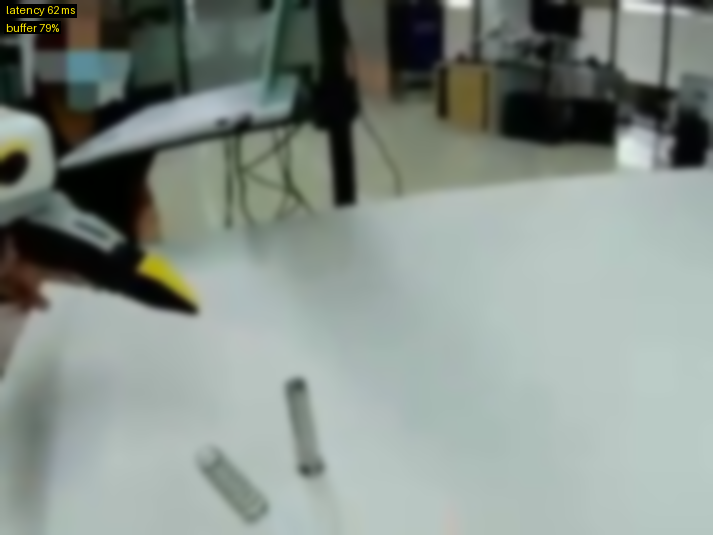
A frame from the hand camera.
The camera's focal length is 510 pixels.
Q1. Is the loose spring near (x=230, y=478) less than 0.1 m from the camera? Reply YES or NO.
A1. NO.

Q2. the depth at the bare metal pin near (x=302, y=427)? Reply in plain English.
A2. The bare metal pin near (x=302, y=427) is at a depth of 0.247 m.

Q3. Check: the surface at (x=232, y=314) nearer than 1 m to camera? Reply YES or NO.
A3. YES.

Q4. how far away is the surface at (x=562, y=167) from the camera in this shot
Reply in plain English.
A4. The camera's distance to the surface at (x=562, y=167) comes out to 3.902 m.

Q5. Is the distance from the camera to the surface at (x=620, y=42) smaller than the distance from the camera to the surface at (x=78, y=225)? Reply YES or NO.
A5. NO.

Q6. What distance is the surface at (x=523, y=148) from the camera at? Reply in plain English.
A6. In this image, the depth of the surface at (x=523, y=148) is roughly 4.541 m.

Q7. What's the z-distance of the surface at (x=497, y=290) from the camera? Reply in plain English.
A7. In camera coordinates, the surface at (x=497, y=290) has a depth of 0.447 m.

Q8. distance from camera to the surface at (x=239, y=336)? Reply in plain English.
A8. The surface at (x=239, y=336) has a depth from the camera of 0.401 m.

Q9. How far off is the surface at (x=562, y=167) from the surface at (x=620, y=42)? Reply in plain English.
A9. As the crow flies, the surface at (x=620, y=42) to the surface at (x=562, y=167) is 2.542 m.

